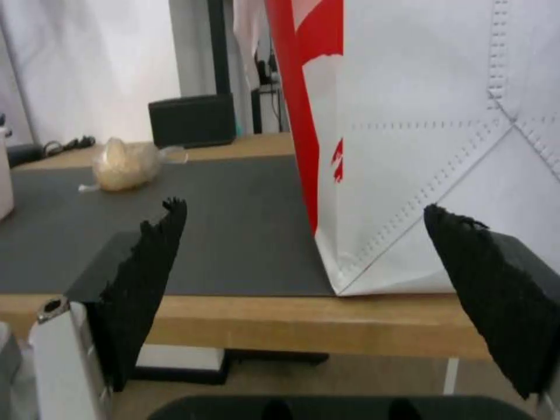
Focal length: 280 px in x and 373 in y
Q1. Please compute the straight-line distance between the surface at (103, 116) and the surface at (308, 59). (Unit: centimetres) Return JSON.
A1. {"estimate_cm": 95.2}

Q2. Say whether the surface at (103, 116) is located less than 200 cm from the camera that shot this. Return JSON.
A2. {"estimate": true}

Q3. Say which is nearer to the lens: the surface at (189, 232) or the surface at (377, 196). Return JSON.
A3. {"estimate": "surface at (377, 196)"}

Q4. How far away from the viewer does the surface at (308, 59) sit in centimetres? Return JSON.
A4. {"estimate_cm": 19.5}

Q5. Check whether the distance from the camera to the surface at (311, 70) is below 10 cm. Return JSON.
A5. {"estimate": false}

